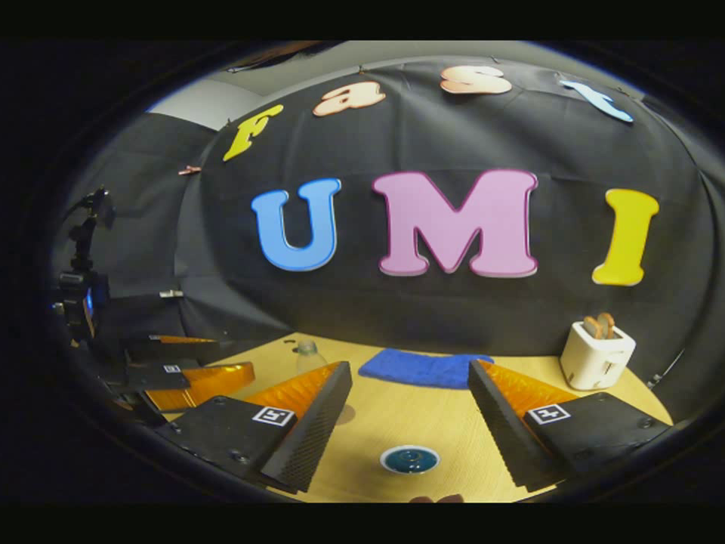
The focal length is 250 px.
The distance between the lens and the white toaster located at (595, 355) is 29.2 centimetres.
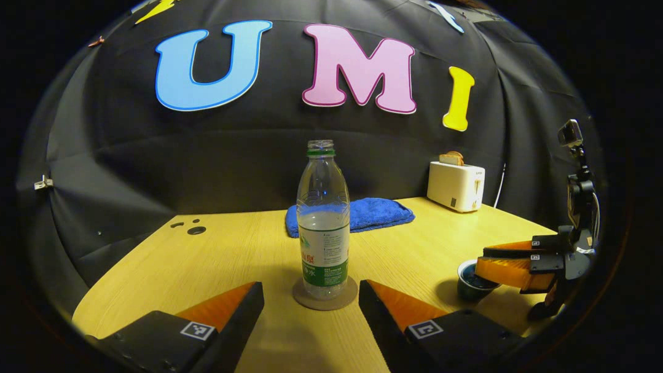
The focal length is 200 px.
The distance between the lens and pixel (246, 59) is 34.1 centimetres.
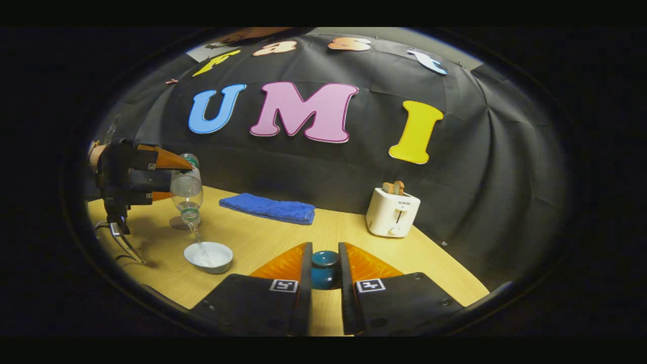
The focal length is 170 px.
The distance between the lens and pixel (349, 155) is 61.7 centimetres.
